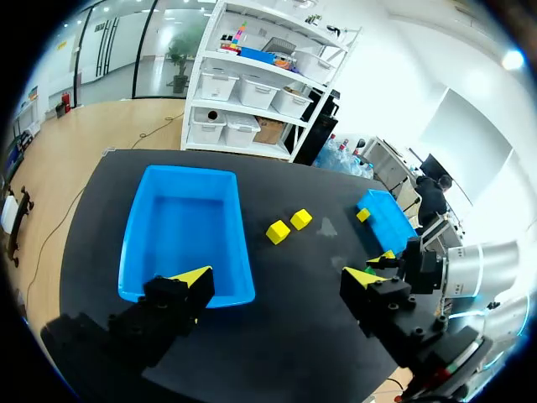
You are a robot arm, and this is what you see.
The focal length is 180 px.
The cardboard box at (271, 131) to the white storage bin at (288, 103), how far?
Best guess: 39.0 cm.
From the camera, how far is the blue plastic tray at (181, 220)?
28.7 cm or so.
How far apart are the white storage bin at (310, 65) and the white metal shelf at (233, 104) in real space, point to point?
About 72.2 cm.
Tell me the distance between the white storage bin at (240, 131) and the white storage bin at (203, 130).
Roughly 32.9 cm in a straight line.
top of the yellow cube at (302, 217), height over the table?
Its top is 3.0 cm up.
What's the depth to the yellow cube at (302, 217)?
Estimated at 37.8 cm.
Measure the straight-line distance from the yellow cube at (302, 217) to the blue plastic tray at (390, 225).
It's about 28.9 cm.
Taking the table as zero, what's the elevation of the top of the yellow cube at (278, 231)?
It reaches 2.9 cm.
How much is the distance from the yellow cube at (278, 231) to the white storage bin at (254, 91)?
Roughly 130.6 cm in a straight line.
